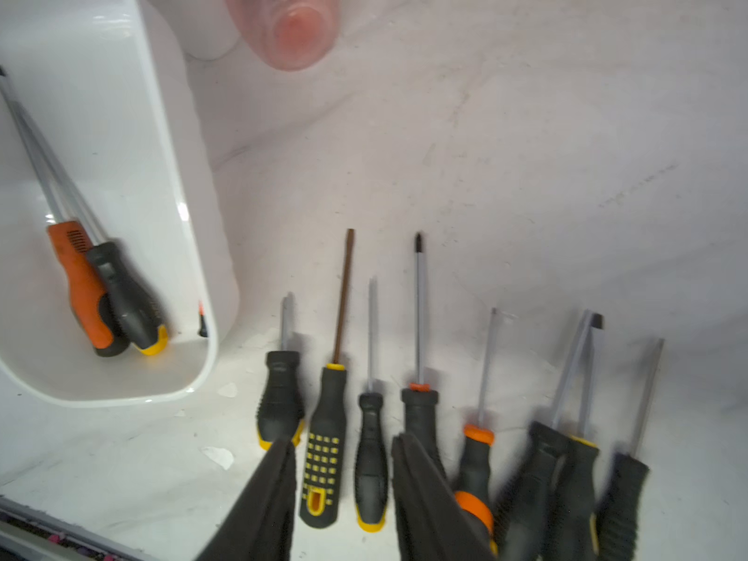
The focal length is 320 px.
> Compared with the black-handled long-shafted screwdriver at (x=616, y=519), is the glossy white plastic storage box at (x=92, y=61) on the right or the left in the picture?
Left.
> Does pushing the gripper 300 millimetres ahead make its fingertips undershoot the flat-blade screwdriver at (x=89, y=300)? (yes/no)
No.
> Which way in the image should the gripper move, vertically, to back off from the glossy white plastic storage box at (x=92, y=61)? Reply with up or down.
Down.
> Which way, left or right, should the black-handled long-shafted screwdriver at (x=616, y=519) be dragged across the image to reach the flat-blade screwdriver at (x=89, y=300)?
Left.
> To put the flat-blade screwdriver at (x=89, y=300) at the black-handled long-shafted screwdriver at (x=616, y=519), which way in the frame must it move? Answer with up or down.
Down.
